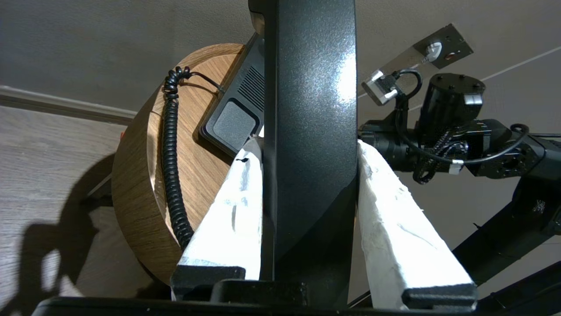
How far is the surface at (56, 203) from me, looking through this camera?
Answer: roughly 731 millimetres
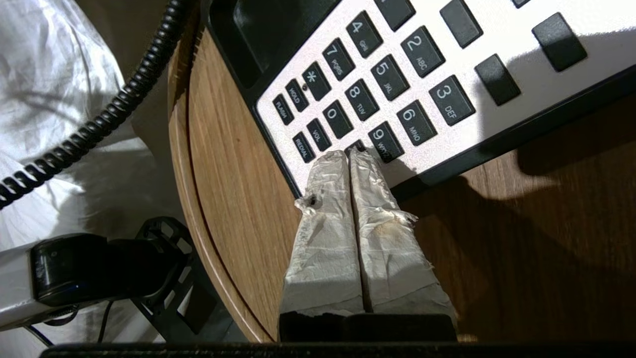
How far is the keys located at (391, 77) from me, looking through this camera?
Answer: roughly 119 millimetres
